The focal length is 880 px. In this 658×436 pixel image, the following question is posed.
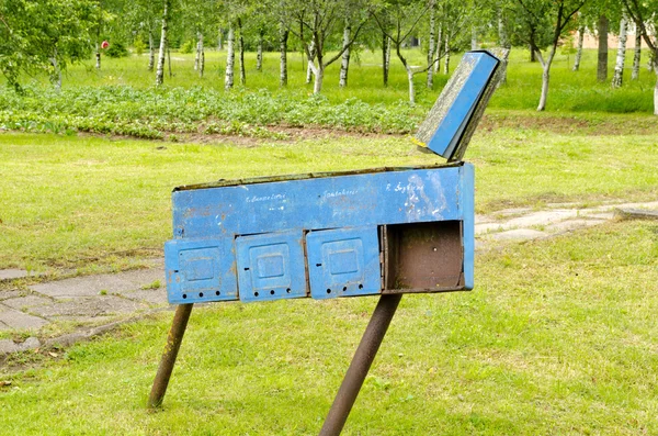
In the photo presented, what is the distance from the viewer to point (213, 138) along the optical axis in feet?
62.6

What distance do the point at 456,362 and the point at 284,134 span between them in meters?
14.4

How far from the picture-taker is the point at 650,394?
5.04 meters

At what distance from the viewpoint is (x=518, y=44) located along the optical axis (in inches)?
1225

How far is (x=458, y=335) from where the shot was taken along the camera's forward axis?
593 centimetres

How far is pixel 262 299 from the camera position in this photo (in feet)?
13.0

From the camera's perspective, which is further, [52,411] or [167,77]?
[167,77]

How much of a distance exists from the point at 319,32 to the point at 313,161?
16.8 metres

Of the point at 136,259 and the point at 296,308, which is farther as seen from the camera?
the point at 136,259

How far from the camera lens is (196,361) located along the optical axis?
5.53 meters

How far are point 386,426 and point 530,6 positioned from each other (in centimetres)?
2488

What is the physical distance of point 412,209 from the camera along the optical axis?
365cm

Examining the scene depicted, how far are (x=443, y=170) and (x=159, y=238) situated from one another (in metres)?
6.24

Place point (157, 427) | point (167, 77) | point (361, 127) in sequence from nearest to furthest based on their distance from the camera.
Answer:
point (157, 427) < point (361, 127) < point (167, 77)

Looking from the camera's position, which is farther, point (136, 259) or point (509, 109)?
point (509, 109)

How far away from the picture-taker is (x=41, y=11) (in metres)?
10.4

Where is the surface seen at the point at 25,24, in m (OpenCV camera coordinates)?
(-3.66, -2.33, 10.58)

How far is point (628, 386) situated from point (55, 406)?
3269mm

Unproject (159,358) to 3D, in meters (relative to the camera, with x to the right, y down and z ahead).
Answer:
(-1.08, 0.90, 5.61)

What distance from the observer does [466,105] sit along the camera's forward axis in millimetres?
3625

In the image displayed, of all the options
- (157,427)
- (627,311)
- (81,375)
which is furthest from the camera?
(627,311)

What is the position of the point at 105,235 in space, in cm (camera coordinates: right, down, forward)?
(-241, 19, 945)

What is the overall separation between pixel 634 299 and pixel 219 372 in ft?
11.3
